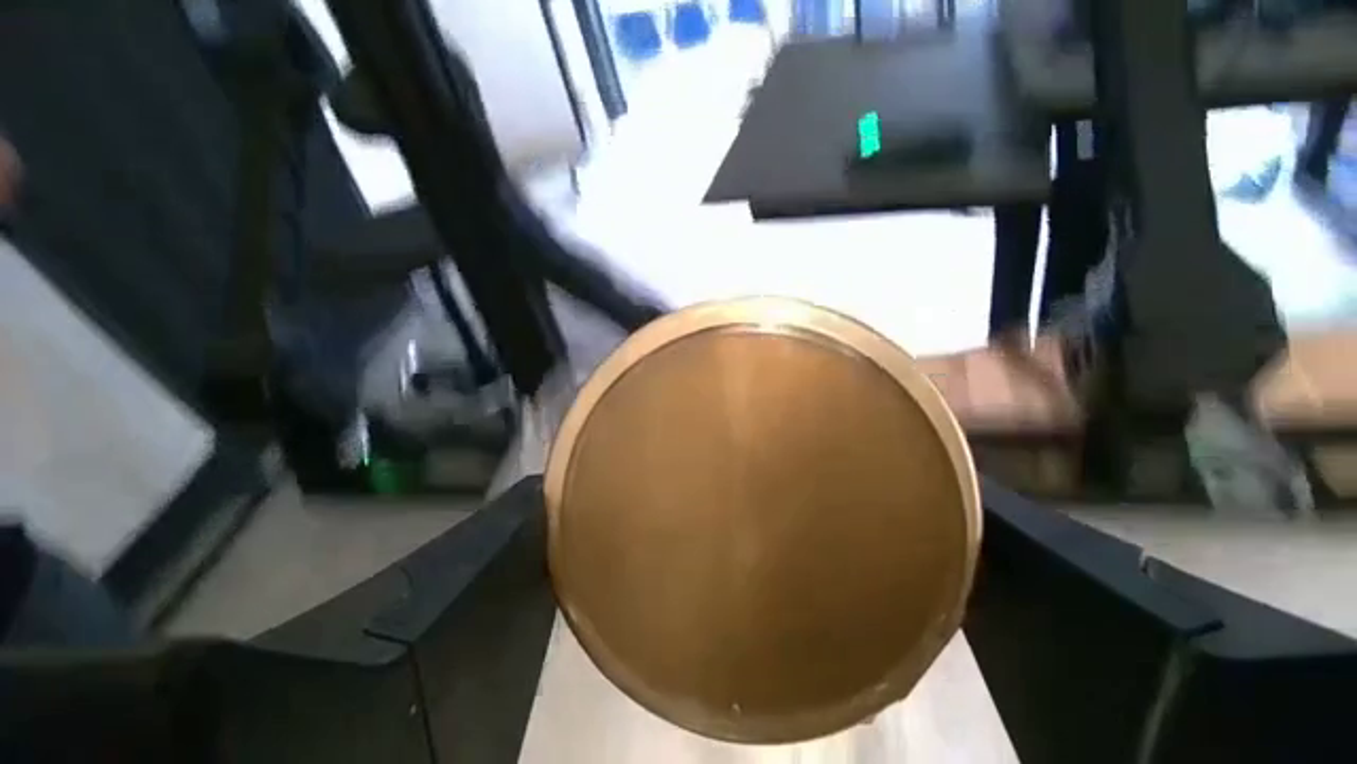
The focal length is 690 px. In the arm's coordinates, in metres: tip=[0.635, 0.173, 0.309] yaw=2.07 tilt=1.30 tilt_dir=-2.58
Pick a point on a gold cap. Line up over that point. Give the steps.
Gold cap: pixel (766, 521)
Going straight down, the gripper lands at: (756, 500)
Gap right in the image: about 0.002 m
Gap up in the image: about -0.013 m
Image right, in the arm's axes = (cos(yaw), sin(yaw)) = (cos(2.07), sin(2.07)) = (-0.479, 0.878)
Image up, in the arm's axes = (-sin(yaw), cos(yaw)) = (-0.878, -0.479)
Move = gap right * image right + gap up * image up = 0.002 * (-0.479, 0.878) + (-0.013) * (-0.878, -0.479) = (0.010, 0.008) m
Goal = tip + move = (0.635, 0.173) + (0.010, 0.008) = (0.645, 0.181) m
Length of the move = sqrt(0.010^2 + 0.008^2) = 0.013 m
Lined up to begin with (within 0.02 m)? 0.013 < 0.02, so yes
